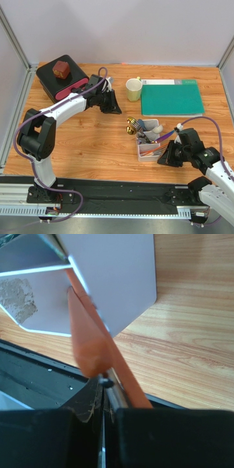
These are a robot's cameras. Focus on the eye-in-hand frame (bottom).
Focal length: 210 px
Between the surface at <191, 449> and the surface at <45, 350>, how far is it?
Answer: The surface at <191, 449> lies at a distance from the surface at <45, 350> of about 0.290 meters.
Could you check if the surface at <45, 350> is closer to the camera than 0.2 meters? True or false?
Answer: False
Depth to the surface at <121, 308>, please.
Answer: From the viewpoint of this photo, the surface at <121, 308> is 0.142 meters away.
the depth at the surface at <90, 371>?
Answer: Looking through the camera, the surface at <90, 371> is about 0.106 meters away.
